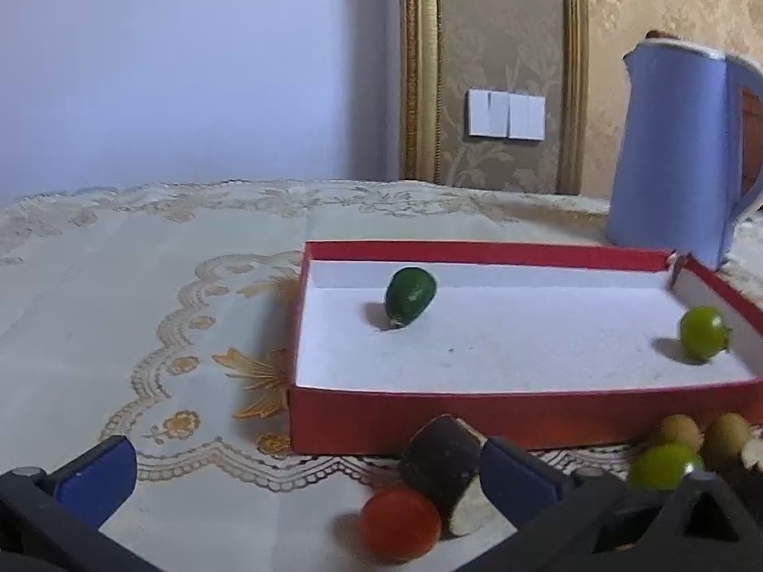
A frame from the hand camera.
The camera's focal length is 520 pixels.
[request] Of the right or left border of the picture, which does the worktop seen at [9, 306] sit nearer to?
[reply] left
[request] Should a centred tool travel towards or away from the right side of the frame to grab the blue kettle seen at [673, 152]?
[reply] towards
[request] Suppose a calibration error shifted a marker from the blue kettle seen at [673, 152] to the dark green fruit seen at [411, 295]. In which direction is the shift, left or right?
[reply] left
[request] If the image were wrongly displayed as its mirror image, which way would one look from the dark green fruit seen at [411, 295] to find the worktop seen at [9, 306], left or right?
[reply] right
